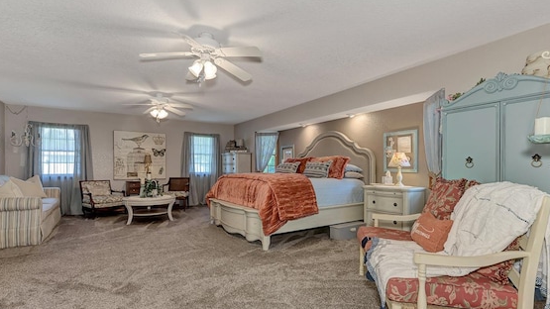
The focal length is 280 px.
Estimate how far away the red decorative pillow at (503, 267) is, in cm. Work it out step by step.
Edge pixels: (476, 272), (521, 236)
True span ≈ 32.8 cm
Span in the image = √((521 - 476)² + (272 - 236)²) = 58 px
Distance from the camera = focal length × true span / span in the image = 280 × 32.8 / 58 = 158.3 cm
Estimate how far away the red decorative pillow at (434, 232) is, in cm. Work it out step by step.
Edge pixels: (435, 216), (423, 249)
True span ≈ 25.6 cm
Span in the image = √((435 - 423)² + (249 - 216)²) = 35 px
Distance from the camera = focal length × true span / span in the image = 280 × 25.6 / 35 = 204.8 cm
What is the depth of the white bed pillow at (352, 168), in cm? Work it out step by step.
Edge pixels: (345, 169), (363, 170)
True span ≈ 32.1 cm
Span in the image = √((363 - 345)² + (170 - 169)²) = 18 px
Distance from the camera = focal length × true span / span in the image = 280 × 32.1 / 18 = 499.3 cm
